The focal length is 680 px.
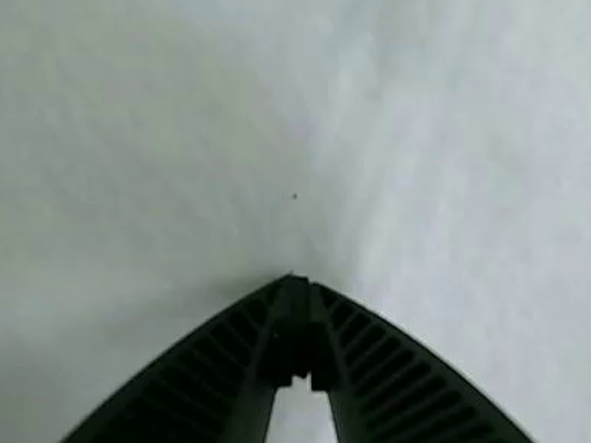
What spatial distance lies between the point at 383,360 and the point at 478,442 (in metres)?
0.02

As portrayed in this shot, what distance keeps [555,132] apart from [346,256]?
43mm

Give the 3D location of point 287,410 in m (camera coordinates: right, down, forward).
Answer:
(-0.001, 0.037, 0.134)

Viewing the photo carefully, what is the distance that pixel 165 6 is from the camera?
11.9 cm

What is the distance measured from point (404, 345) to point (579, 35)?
0.06 m

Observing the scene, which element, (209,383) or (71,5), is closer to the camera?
(209,383)

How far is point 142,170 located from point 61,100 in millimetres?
19

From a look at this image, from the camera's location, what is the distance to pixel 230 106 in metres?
0.12

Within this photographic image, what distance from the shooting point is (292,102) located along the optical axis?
0.12 m

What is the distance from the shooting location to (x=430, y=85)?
0.381 ft

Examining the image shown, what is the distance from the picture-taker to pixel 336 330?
0.11m

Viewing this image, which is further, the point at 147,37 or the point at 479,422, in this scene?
the point at 147,37

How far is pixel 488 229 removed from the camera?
0.12 metres

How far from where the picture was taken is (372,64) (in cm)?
11.7

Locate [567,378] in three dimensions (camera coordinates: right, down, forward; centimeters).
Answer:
(5.1, 2.9, 12.5)

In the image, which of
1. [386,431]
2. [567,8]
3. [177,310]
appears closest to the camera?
[386,431]

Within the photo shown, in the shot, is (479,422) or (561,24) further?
(561,24)

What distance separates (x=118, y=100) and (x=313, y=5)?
1.53 inches

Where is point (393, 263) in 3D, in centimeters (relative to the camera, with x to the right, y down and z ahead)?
(1.8, 0.8, 12.5)

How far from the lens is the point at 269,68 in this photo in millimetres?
119

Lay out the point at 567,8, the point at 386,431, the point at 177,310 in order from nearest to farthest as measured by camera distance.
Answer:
1. the point at 386,431
2. the point at 567,8
3. the point at 177,310

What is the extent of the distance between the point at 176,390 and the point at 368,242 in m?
0.04

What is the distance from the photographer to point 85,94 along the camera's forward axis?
0.12 m
